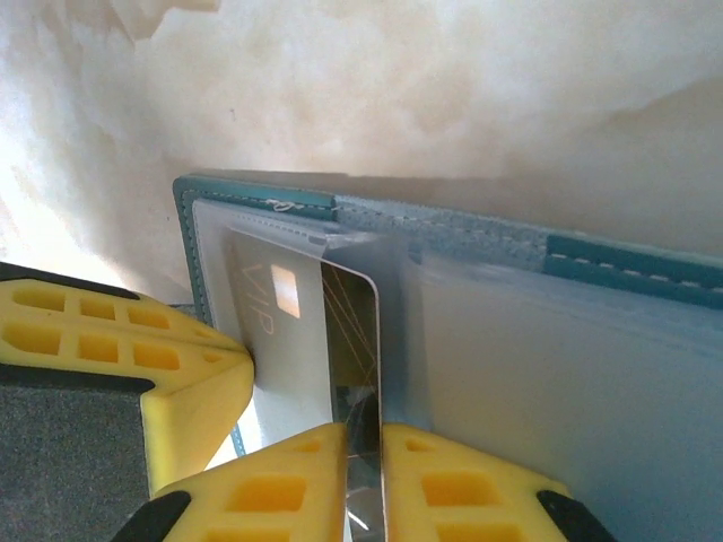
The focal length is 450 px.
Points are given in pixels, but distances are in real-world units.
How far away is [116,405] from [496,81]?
0.088 metres

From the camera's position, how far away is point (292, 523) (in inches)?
2.24

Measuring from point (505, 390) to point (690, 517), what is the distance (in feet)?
0.098

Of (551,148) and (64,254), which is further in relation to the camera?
(64,254)

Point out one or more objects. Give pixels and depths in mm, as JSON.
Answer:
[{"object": "dark credit card", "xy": [353, 339], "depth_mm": 94}, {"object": "teal card holder", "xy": [633, 265], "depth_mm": 63}]

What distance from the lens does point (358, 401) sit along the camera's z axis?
0.324 feet

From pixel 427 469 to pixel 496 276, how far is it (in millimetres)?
33

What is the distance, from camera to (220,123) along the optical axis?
105mm

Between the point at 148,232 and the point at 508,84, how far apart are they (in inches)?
4.76

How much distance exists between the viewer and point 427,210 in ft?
0.262

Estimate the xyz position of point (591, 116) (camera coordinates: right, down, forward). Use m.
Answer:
(0.032, -0.022, 0.062)

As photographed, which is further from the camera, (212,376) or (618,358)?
(212,376)

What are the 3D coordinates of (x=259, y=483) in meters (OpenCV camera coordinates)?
(-0.016, 0.033, 0.070)

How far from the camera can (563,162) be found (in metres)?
0.066

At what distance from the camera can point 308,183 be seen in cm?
9.7

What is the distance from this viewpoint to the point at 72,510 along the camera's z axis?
0.086 m

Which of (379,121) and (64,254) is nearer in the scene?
(379,121)

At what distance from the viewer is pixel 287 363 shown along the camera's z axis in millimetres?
113
